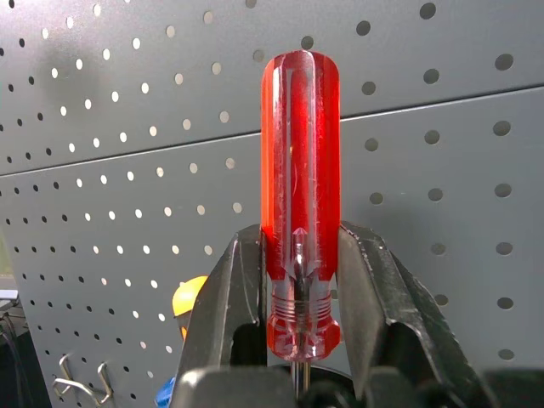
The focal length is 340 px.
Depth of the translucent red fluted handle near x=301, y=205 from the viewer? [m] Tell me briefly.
Roughly 0.094 m from the viewpoint.
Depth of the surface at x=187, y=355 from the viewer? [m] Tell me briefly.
Roughly 0.061 m from the viewpoint.
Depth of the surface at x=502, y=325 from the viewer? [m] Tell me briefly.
Roughly 0.142 m from the viewpoint.
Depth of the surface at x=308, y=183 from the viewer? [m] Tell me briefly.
Roughly 0.094 m from the viewpoint.
